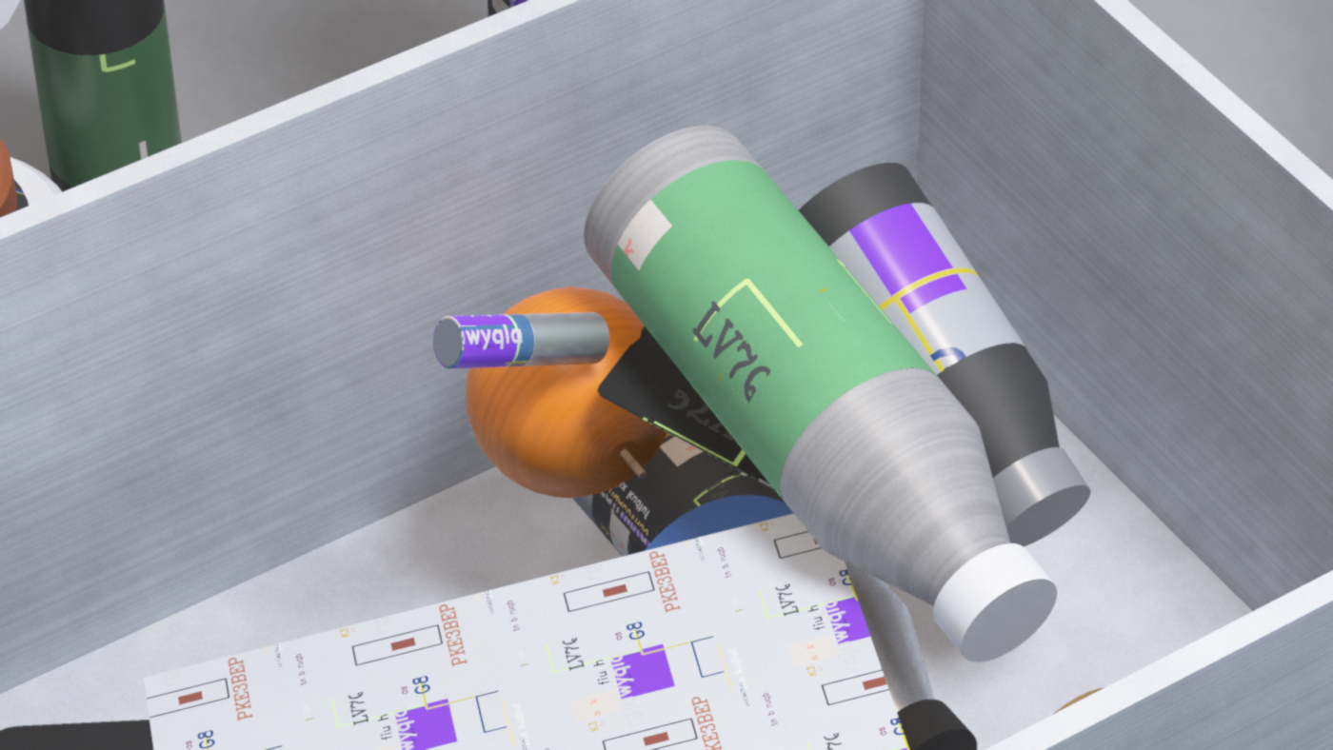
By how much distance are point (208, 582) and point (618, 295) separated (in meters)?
0.149

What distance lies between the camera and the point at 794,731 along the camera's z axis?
106.9 cm

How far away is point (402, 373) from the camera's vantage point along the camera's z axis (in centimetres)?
122.0

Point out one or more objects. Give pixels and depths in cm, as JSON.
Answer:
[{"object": "battery", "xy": [521, 340], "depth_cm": 113.2}]

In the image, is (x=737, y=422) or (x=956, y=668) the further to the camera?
(x=956, y=668)

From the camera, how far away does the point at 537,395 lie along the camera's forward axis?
3.807 feet

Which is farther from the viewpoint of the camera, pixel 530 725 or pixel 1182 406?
pixel 1182 406

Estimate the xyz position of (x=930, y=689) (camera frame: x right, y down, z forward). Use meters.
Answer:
(0.074, 0.088, 1.161)

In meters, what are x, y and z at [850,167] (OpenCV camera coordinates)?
(0.056, -0.063, 1.279)

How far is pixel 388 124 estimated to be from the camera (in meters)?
1.154

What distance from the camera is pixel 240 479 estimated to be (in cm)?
120.9

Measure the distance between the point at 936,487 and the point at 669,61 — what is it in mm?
185

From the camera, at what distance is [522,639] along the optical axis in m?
1.111

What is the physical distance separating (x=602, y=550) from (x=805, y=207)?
0.446ft

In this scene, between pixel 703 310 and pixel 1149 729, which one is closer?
pixel 1149 729

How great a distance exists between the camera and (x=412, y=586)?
1235 millimetres

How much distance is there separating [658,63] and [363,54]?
0.777 feet

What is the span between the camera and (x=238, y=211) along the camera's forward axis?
3.747 ft
